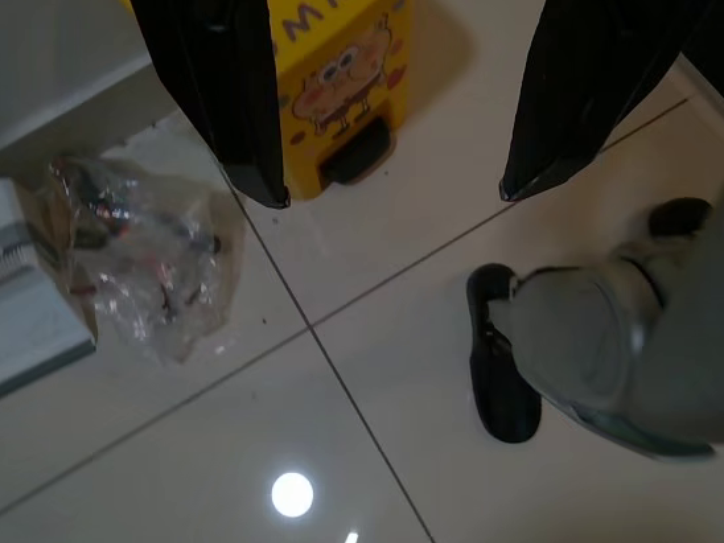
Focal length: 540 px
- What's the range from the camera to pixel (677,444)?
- 234 millimetres
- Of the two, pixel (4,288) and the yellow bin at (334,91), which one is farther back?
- Pixel (4,288)
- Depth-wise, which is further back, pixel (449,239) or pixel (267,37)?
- Pixel (449,239)
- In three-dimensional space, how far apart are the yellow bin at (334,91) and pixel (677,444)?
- 357 millimetres
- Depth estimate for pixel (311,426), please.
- 607 millimetres
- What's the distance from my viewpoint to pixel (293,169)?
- 552 millimetres
